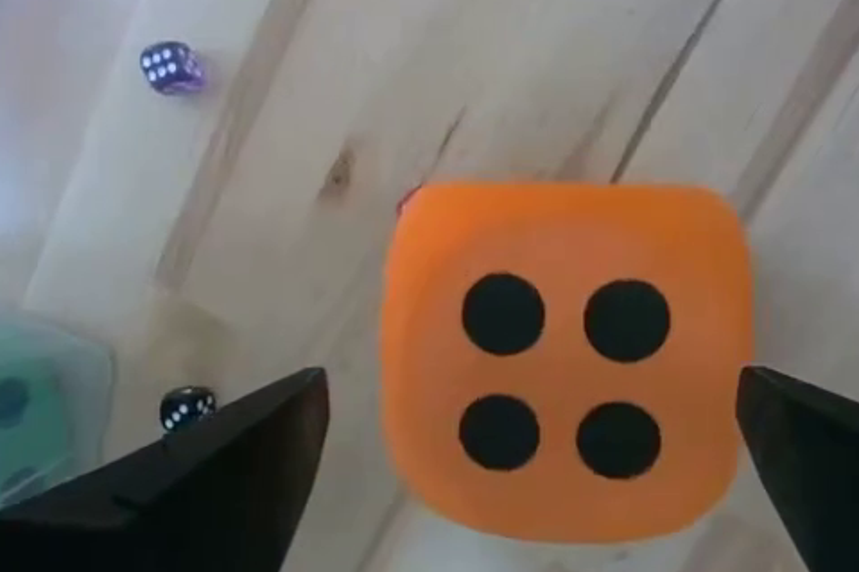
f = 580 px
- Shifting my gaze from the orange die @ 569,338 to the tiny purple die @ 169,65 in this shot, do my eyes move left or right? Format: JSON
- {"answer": "left"}
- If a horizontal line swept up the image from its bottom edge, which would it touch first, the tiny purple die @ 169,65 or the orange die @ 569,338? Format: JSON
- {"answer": "the orange die"}
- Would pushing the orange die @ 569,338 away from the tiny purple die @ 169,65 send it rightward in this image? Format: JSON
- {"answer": "yes"}
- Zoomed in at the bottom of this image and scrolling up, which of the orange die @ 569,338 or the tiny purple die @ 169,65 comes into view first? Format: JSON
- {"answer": "the orange die"}
